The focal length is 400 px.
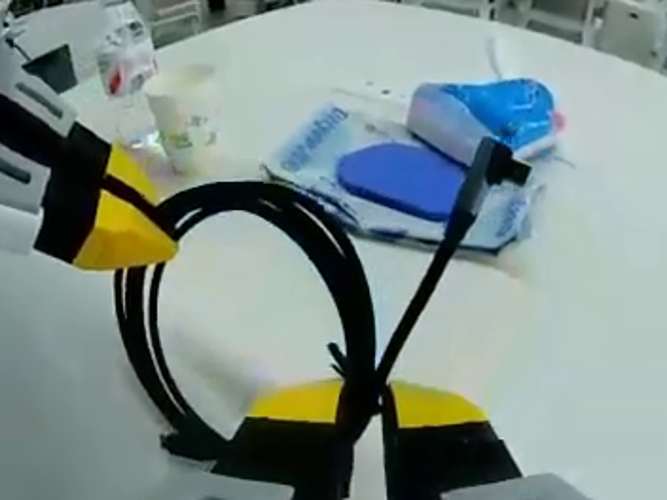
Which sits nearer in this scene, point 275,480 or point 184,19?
point 275,480

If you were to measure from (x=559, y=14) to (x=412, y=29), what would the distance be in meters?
2.232

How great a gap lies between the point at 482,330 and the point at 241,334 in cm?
14.1

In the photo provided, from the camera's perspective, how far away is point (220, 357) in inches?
8.59

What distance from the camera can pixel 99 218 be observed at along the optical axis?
138 mm

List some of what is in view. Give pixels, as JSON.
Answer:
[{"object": "plug", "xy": [486, 156]}]

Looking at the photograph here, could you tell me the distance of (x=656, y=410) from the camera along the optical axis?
16.7cm

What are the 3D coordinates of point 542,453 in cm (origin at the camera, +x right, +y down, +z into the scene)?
(10.3, 10.7, 16.6)

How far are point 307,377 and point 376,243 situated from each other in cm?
11.2

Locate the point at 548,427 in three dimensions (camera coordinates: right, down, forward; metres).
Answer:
(0.110, 0.097, 0.176)

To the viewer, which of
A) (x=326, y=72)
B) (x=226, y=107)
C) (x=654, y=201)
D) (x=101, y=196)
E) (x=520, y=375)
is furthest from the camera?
(x=326, y=72)

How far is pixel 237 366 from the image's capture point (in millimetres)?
214

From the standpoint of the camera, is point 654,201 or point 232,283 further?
point 654,201

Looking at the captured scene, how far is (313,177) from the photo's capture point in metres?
0.329

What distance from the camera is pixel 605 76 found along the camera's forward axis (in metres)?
0.560

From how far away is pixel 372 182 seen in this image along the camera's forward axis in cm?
31.0

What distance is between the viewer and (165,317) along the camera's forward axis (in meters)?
0.237

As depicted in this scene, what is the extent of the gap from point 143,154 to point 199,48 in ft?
1.307
